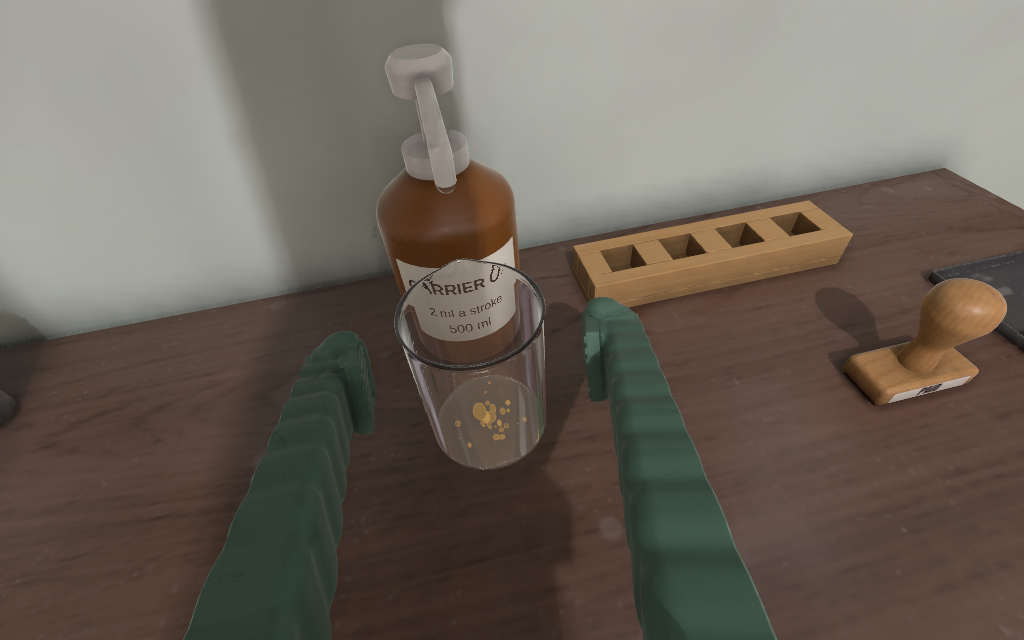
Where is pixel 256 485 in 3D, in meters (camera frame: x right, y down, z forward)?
(-0.065, 0.042, 0.117)

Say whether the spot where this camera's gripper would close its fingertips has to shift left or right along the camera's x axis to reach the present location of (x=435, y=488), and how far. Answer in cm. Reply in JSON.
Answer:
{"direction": "left", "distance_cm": 2.5}

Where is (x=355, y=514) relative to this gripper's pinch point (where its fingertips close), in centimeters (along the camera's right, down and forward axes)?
(-6.7, 8.7, 1.6)

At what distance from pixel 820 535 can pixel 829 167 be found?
339 millimetres

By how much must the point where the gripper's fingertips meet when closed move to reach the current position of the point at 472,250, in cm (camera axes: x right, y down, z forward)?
(-0.4, -5.5, 1.9)

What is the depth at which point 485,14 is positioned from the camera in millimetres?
278

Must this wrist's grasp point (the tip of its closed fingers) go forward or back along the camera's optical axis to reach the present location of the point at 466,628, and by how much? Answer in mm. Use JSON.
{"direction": "back", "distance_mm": 24}

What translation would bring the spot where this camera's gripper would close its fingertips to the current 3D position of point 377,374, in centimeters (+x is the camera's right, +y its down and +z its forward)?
(-7.5, 2.0, 8.3)

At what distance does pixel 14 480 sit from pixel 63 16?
26.4cm

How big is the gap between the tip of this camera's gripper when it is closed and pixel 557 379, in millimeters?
87

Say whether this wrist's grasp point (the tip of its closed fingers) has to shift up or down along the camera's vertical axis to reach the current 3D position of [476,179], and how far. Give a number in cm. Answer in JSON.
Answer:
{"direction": "up", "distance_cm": 9.4}

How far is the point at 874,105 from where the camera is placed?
38.3 cm

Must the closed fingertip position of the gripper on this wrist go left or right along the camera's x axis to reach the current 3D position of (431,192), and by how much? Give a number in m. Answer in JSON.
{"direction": "left", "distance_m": 0.025}

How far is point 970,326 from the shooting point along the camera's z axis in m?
0.23

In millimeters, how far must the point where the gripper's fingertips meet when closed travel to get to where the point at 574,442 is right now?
85

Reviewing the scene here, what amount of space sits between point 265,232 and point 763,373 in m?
0.36

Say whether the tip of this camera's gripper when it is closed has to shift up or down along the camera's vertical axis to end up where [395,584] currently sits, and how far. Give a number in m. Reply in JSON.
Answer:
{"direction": "down", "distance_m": 0.110}

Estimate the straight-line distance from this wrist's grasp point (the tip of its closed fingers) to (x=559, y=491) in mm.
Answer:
88

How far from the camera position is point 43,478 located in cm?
27.7

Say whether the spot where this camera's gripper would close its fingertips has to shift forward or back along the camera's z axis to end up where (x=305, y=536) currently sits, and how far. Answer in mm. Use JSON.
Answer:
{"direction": "back", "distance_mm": 132}
